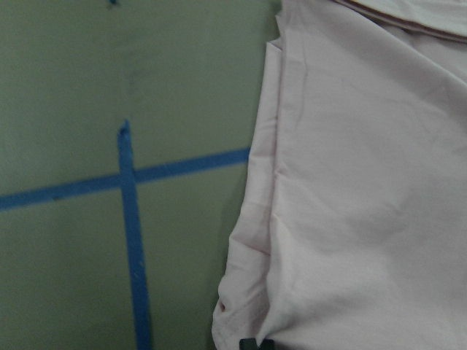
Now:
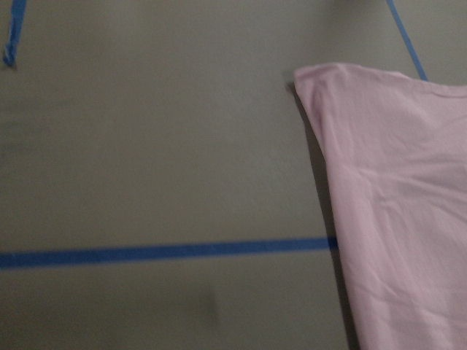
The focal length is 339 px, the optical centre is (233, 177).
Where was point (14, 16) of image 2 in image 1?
out of view
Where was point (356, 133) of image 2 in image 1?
out of view
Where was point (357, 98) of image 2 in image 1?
out of view
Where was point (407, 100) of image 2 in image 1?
out of view
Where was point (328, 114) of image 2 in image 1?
out of view
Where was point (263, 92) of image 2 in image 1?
out of view
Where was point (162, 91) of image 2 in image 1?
out of view
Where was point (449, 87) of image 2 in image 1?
out of view
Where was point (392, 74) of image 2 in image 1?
out of view
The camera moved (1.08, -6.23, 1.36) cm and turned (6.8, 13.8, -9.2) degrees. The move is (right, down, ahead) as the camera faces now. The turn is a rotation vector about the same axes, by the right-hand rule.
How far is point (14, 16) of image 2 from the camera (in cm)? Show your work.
In image 1: out of view, so can't triangulate
Estimated depth ≈ 26.6 cm
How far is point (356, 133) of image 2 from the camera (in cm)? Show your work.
In image 1: out of view, so can't triangulate
Estimated depth ≈ 31.0 cm
